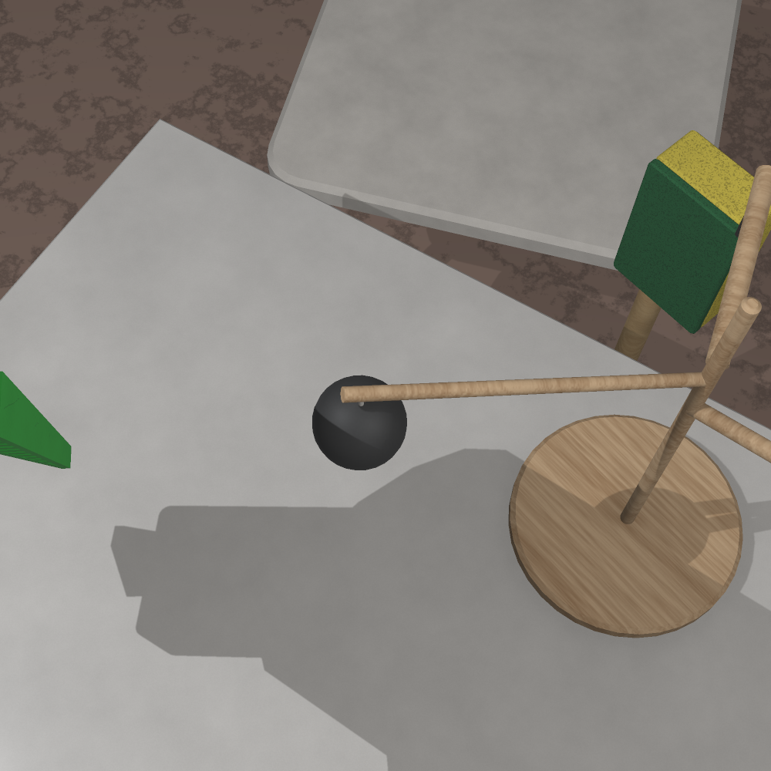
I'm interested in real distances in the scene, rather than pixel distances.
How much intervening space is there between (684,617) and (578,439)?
126 mm

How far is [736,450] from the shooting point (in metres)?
0.762

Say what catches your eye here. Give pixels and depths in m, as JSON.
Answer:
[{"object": "ball", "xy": [358, 426], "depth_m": 0.513}]

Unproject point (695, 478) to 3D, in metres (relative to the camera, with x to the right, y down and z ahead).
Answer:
(0.192, 0.058, 0.736)

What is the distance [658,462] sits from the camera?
64.0 cm

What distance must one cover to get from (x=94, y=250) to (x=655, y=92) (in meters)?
0.670

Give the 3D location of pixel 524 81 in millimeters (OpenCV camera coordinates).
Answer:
(144, -316, 1234)

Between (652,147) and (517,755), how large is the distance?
28.38 inches

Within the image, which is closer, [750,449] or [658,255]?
[750,449]

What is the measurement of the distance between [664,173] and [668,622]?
10.18 inches

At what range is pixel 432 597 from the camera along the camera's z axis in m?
0.711

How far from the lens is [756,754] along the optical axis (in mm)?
674

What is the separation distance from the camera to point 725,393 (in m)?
1.594

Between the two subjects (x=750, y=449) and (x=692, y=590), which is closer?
(x=750, y=449)

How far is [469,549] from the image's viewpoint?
0.725 metres

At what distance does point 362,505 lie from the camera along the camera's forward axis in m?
0.736

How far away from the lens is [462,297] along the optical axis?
0.808 meters
